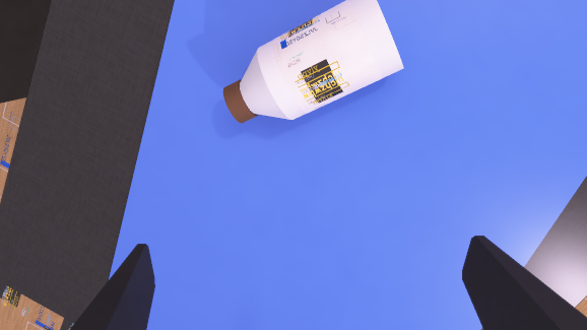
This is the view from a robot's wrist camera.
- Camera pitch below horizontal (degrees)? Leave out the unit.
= 70
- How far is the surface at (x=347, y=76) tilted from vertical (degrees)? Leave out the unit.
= 56
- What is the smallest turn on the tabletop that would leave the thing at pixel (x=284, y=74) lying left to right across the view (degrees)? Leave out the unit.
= 26
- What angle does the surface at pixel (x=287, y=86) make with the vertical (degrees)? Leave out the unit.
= 82
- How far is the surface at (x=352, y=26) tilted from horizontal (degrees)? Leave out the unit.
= 23
